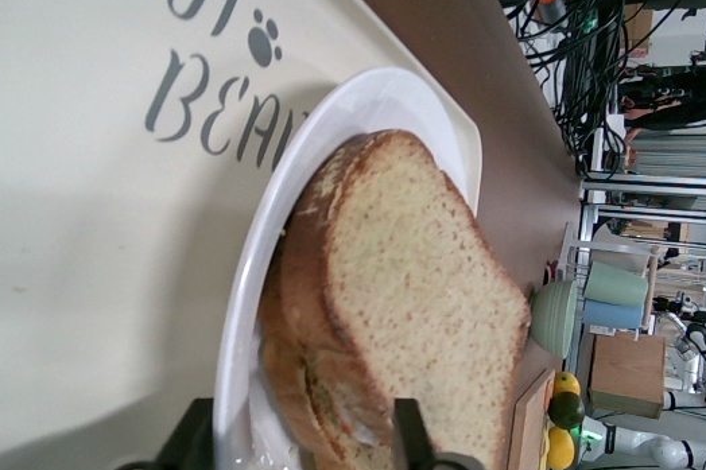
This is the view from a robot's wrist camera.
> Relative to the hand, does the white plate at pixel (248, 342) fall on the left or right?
Left.
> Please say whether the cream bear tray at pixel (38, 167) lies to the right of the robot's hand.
Nope.
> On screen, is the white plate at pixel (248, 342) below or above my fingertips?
Above.
